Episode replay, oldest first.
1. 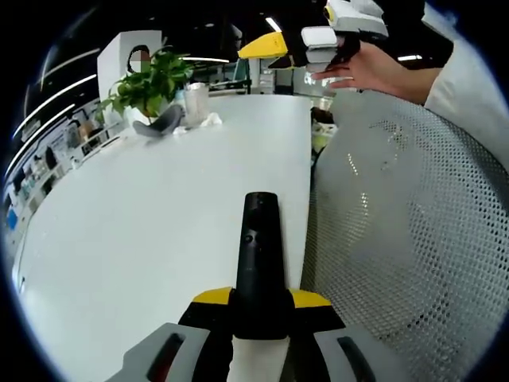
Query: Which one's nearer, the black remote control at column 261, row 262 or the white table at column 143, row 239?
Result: the black remote control
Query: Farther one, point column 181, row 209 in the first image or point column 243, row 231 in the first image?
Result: point column 181, row 209 in the first image
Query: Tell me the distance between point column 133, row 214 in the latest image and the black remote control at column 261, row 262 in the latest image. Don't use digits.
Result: one hundred ninety-five millimetres
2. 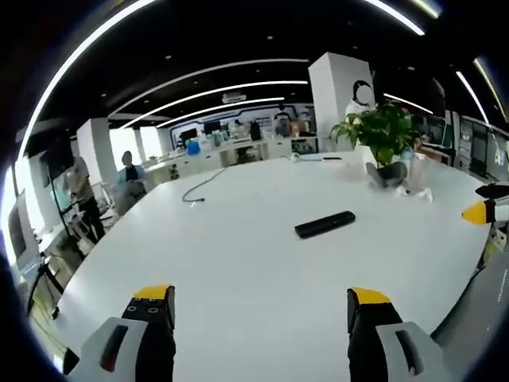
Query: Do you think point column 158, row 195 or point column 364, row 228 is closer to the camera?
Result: point column 364, row 228
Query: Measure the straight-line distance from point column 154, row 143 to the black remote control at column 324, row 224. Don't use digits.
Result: five thousand six hundred fifty-two millimetres
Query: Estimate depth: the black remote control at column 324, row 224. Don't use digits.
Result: three hundred forty-nine millimetres
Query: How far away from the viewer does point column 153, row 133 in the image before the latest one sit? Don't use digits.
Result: three hundred seventy-four millimetres
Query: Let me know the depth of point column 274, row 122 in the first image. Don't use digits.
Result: four hundred forty-six millimetres
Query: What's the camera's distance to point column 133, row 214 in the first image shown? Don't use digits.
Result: one hundred eighty-four millimetres
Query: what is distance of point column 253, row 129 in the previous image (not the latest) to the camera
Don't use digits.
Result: four hundred two millimetres
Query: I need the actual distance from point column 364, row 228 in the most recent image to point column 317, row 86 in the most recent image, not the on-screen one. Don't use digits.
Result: three thousand four hundred millimetres
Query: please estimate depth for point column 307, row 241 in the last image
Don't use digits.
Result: three hundred twenty-six millimetres
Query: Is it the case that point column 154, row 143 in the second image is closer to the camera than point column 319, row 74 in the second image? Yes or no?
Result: no
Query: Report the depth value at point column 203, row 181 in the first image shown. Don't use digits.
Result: two hundred thirty-two millimetres
